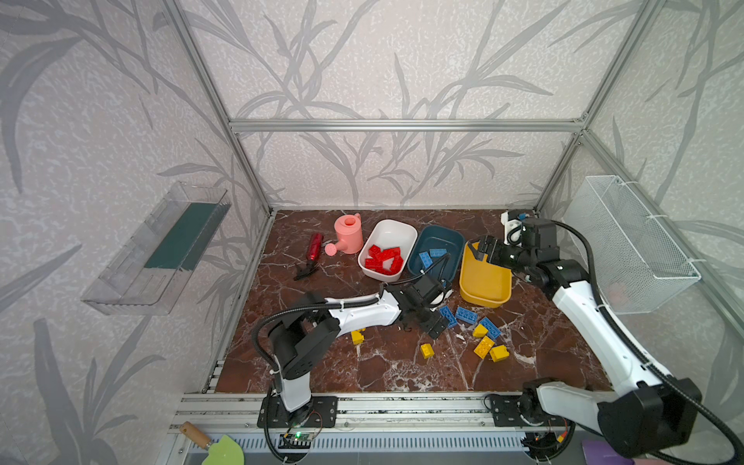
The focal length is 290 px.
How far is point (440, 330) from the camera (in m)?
0.78
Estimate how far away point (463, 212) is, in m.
1.22
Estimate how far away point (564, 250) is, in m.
1.12
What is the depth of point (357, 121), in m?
0.97
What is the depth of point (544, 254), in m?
0.59
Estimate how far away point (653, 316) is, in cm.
73.3
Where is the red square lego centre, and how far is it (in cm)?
(374, 251), 103.9 cm
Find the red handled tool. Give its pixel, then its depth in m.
(315, 242), 1.061 m
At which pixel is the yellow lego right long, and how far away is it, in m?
(482, 349), 0.849 m
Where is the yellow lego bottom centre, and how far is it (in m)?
(427, 351), 0.829 m
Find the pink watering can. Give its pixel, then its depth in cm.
(349, 228), 101.3 cm
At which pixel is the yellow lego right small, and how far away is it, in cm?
(480, 331), 86.9 cm
